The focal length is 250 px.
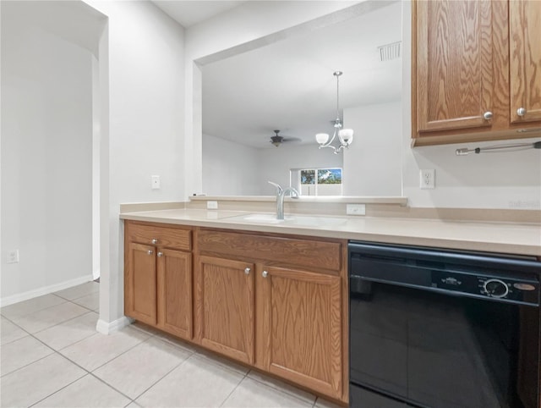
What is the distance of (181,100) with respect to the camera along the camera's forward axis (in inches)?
95.1

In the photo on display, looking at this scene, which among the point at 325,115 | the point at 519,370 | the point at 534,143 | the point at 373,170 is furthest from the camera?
the point at 325,115

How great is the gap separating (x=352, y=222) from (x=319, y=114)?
4.06 meters

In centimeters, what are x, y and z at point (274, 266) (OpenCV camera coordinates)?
(2, 32, 129)

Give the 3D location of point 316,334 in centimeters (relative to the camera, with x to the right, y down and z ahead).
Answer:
(22, 62, 118)

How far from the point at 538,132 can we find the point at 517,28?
47cm

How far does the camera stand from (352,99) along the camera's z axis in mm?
4160

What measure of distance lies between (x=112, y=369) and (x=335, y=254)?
1.47 m

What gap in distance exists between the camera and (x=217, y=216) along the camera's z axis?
1837 mm

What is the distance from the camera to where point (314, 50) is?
2.76m

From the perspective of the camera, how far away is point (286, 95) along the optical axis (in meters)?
4.04

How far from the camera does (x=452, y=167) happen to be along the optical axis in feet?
4.56

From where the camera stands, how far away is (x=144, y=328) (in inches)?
75.7

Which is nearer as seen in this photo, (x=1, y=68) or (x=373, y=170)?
(x=1, y=68)

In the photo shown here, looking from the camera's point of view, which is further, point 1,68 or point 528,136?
point 1,68

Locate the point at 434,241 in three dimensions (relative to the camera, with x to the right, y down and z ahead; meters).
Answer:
(0.63, 0.14, 0.94)

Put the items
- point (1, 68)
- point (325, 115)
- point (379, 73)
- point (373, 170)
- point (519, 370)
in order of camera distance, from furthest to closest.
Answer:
point (325, 115)
point (373, 170)
point (379, 73)
point (1, 68)
point (519, 370)

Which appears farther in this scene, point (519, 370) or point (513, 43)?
point (513, 43)

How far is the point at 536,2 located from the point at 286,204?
1570 millimetres

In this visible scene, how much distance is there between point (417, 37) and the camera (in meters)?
1.20

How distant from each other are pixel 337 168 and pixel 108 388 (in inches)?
271

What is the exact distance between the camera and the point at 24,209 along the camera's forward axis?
2406 millimetres

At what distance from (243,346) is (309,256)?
0.67 meters
